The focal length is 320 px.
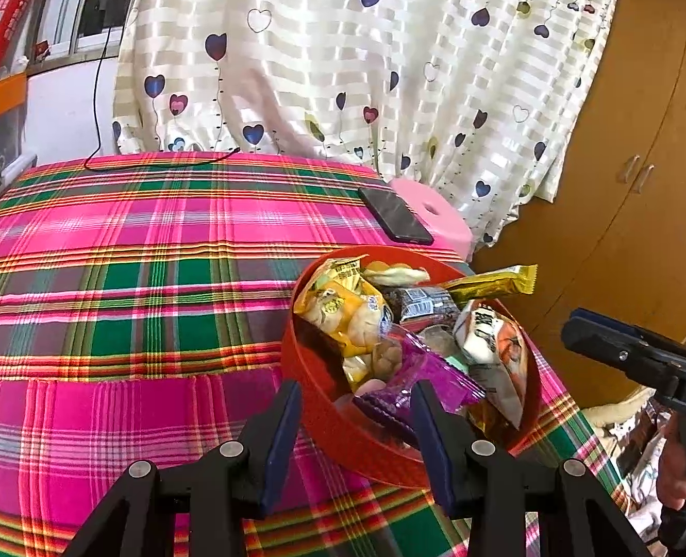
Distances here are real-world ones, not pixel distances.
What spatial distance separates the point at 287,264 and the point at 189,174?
0.270m

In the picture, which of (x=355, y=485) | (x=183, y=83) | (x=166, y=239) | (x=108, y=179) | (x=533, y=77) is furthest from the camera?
(x=533, y=77)

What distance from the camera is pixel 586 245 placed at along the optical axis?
0.757 metres

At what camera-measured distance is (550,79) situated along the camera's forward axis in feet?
2.011

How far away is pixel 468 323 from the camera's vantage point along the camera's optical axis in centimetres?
20.2

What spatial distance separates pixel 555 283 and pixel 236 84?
104.4cm

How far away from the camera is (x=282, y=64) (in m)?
0.515

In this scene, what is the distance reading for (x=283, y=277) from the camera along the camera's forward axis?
313 mm

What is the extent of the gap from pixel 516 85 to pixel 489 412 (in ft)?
2.917

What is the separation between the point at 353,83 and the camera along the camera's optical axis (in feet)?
2.088

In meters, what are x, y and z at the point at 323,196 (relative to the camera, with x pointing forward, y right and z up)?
(0.498, -0.031, 0.132)

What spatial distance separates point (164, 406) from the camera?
0.176 meters

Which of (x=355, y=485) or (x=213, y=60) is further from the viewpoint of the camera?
(x=213, y=60)

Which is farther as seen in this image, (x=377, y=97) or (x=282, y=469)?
(x=377, y=97)

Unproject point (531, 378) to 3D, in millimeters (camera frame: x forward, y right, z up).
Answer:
(226, 161, -82)

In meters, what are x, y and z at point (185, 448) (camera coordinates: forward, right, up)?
(0.159, -0.100, -0.103)

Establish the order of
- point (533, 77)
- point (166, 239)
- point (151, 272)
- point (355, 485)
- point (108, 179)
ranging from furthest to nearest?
point (533, 77) → point (108, 179) → point (166, 239) → point (151, 272) → point (355, 485)

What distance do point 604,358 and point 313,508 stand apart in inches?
7.38

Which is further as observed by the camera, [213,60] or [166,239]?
[213,60]

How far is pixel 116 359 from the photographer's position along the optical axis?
188 millimetres

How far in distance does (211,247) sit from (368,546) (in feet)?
1.006

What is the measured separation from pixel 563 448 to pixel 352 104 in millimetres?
767

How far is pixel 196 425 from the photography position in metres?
0.174
